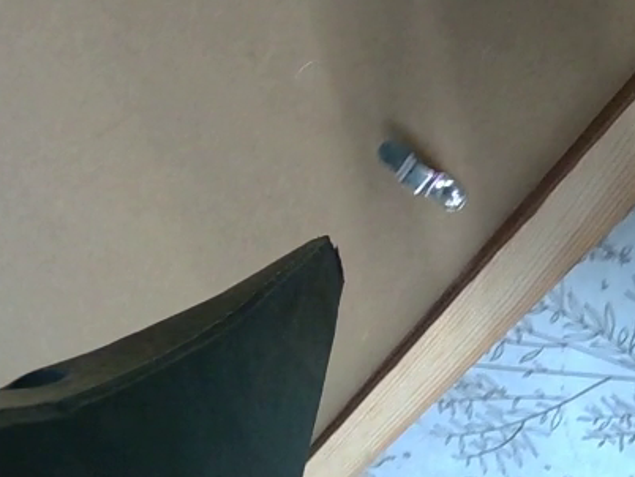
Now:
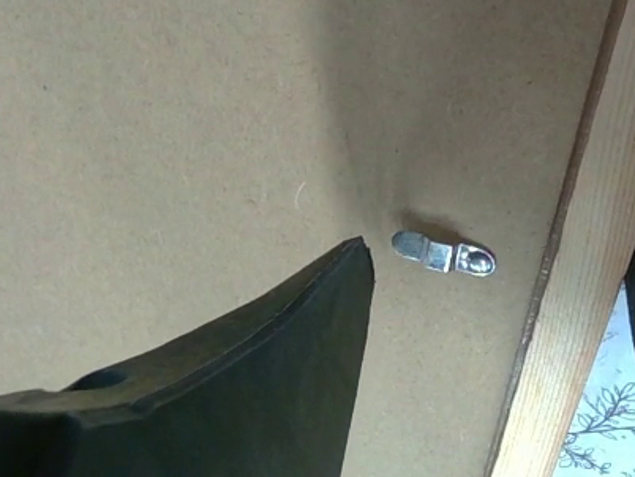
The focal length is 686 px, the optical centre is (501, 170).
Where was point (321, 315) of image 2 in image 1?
on the gripper
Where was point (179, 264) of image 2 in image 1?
[163, 60]
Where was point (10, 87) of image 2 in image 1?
out of view
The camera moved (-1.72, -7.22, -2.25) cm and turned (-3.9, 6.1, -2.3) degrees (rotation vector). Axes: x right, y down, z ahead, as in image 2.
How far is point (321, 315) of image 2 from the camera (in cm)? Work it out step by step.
In image 1: it moves with the camera, so can't triangulate
Depth ≈ 10.9 cm
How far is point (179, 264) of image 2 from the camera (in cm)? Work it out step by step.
In image 1: (163, 60)
Lens distortion: small
With the camera's turn undone = (163, 60) rotated by (3.9, -6.1, 2.3) degrees = (67, -13)
Shift in y = -13 - 264 = -277 px
Pixels from centre = -13 - 170 = -183 px
Depth = (focal length * move down - pixels from centre * move ahead) / shift = (686 * (-7.22) - (-183) * (-2.25)) / (-277) = (-4952.92 - 411.75) / (-277) = -5364.67 / (-277) = 19.4 cm
